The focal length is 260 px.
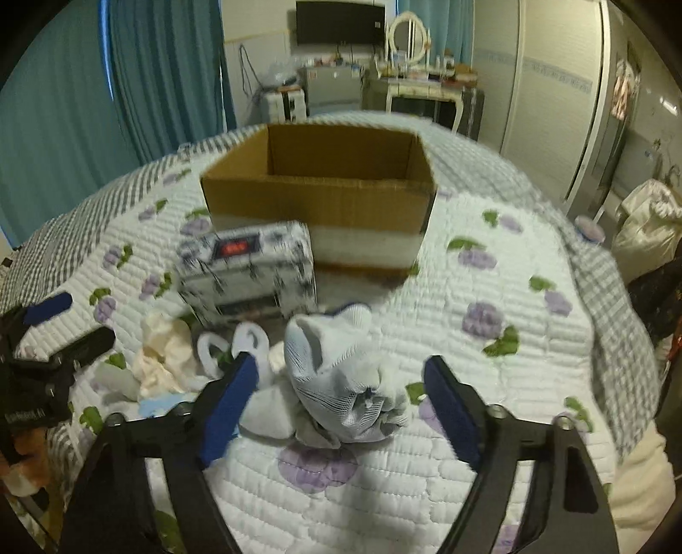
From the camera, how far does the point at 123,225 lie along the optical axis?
1.112 ft

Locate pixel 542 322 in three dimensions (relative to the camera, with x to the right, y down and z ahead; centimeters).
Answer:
(22.0, 4.0, 22.1)

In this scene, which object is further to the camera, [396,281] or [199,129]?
[199,129]

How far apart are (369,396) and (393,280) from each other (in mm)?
172

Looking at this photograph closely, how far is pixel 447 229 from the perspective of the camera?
32.5cm

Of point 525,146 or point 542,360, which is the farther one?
point 525,146

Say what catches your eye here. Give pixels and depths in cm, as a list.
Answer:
- balled pale-blue sock (336, 379): 12.2 cm
- patterned tissue pack (247, 268): 18.2 cm
- cream cloth (162, 353): 18.5 cm
- open cardboard box (319, 200): 20.9 cm

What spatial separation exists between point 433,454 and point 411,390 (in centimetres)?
5.7

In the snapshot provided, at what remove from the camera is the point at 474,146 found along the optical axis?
48.9cm

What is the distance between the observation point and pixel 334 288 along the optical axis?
0.880ft

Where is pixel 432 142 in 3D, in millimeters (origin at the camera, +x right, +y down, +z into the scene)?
(201, -311, 483)

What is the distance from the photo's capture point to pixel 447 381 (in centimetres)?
8.9

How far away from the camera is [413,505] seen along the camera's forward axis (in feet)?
0.35

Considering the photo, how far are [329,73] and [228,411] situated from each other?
1983 millimetres

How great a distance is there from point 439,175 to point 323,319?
374 mm

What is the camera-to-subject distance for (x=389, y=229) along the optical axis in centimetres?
22.5

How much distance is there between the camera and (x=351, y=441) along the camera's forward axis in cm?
13.8

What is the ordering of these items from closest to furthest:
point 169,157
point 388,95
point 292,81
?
point 169,157 → point 292,81 → point 388,95
